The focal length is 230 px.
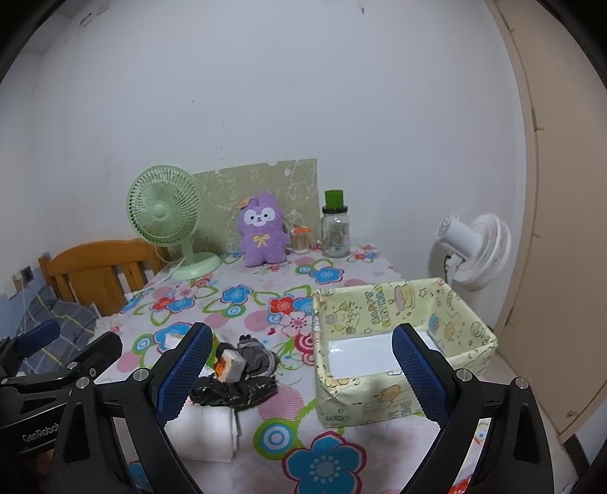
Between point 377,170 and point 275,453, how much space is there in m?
0.782

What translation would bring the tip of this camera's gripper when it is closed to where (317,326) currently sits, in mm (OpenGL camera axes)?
(16, -34, -114)

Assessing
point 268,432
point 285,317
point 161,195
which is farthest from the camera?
point 161,195

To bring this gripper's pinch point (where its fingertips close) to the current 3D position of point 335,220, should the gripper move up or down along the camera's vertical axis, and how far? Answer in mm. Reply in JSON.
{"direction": "up", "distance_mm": 145}

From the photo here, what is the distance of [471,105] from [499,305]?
106.8 cm

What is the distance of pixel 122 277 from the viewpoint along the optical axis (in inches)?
30.34

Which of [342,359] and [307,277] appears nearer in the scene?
[342,359]

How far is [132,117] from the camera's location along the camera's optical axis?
55.8 cm

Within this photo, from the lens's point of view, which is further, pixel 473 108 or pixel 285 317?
pixel 473 108

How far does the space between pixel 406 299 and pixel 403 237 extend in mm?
564

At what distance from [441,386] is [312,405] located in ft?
0.756

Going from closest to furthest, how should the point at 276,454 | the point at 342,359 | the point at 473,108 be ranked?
the point at 276,454
the point at 342,359
the point at 473,108

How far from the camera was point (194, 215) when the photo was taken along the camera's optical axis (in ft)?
1.768

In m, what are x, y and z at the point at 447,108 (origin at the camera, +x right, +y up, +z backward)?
(0.556, 0.577, -0.618)

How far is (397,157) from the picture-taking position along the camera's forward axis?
0.695m

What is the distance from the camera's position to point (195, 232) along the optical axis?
0.750 metres

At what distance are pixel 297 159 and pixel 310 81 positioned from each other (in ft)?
0.898

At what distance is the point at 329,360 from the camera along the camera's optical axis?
30.3 centimetres

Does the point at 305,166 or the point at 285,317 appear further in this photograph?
the point at 305,166

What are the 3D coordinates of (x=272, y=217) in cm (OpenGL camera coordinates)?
(-8.5, 12.3, -66.1)

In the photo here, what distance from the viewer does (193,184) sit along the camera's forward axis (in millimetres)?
509

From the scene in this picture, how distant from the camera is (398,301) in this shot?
0.311 metres

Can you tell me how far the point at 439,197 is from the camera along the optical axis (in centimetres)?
75.3

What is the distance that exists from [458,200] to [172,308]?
1024 mm

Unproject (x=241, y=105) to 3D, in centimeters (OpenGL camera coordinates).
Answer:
(-19.2, 49.1, -60.4)

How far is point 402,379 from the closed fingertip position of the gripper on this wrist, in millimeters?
113

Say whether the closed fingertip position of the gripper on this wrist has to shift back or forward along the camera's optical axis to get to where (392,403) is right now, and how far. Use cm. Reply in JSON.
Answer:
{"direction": "forward", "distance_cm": 5.2}
